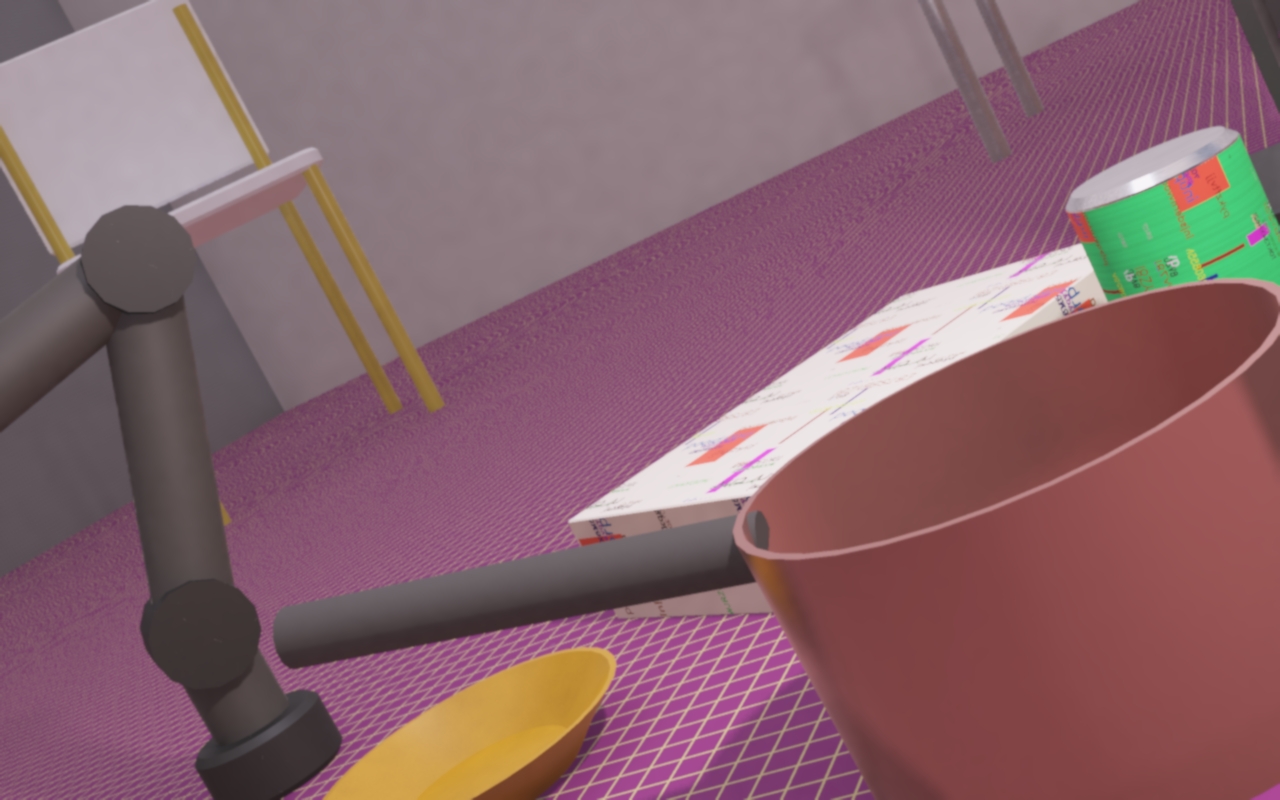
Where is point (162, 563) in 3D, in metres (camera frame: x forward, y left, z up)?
(0.750, 0.245, -0.084)

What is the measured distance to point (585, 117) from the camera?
4238mm

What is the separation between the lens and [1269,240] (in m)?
0.590

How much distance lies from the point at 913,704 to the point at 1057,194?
3.591 ft

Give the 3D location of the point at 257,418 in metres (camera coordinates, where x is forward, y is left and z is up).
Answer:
(4.848, 1.267, -0.061)

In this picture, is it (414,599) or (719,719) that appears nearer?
(414,599)

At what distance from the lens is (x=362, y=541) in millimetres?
1435

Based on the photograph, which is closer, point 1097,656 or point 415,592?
point 1097,656

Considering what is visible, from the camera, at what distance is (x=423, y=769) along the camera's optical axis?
65.8 cm

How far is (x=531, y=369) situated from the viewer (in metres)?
2.242

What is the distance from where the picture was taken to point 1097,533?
34.7 centimetres

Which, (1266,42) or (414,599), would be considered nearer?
(414,599)

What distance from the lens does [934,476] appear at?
1.679ft

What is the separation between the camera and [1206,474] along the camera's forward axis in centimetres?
34.9

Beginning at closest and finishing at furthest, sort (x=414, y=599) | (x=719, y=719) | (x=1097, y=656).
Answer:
(x=1097, y=656)
(x=414, y=599)
(x=719, y=719)

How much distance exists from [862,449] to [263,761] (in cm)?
39.8

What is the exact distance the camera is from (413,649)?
3.013 feet

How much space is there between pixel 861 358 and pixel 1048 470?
11.07 inches

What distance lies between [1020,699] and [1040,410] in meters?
0.166

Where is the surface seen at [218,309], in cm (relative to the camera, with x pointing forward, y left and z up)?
(487.6, 140.4, 30.2)

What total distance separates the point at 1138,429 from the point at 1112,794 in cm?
16.5

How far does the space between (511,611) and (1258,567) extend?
0.741 ft

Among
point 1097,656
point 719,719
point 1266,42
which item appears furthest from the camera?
point 1266,42
